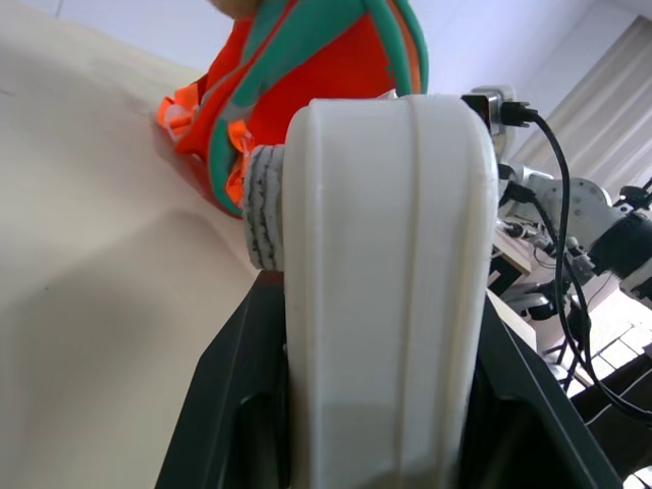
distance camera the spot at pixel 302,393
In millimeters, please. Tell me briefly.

In camera coordinates, the spot at pixel 302,393 has a depth of 61 mm.

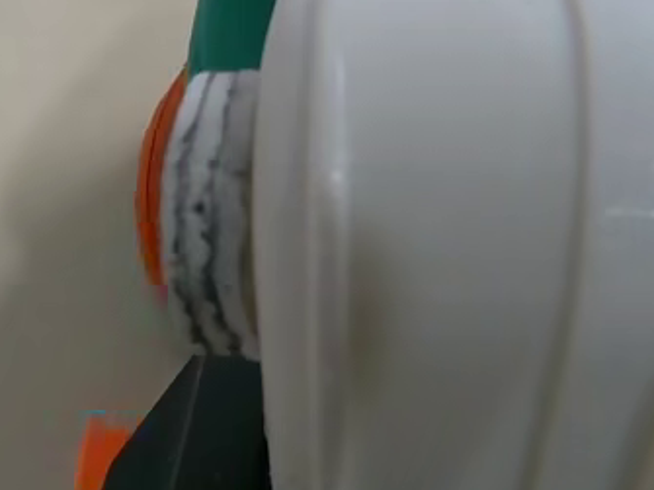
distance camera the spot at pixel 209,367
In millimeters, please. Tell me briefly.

In camera coordinates, the spot at pixel 209,367 has a depth of 72 mm.

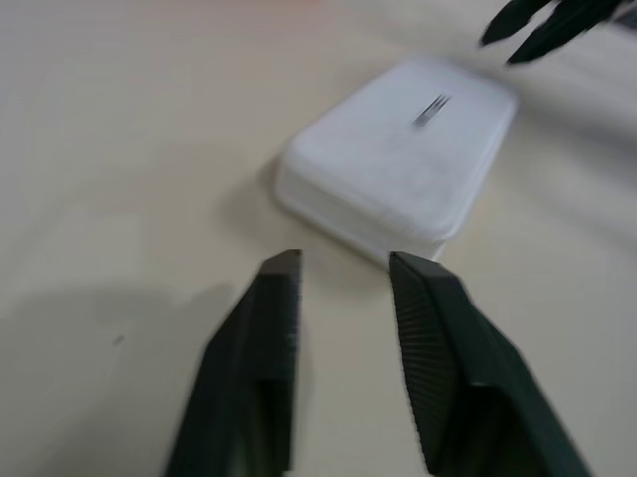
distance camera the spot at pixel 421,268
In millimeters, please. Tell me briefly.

In camera coordinates, the spot at pixel 421,268 has a depth of 81 mm.

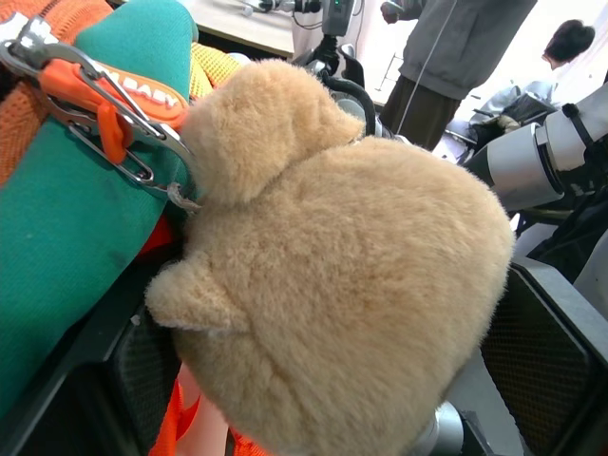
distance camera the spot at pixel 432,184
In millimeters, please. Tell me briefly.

In camera coordinates, the spot at pixel 432,184 has a depth of 71 mm.

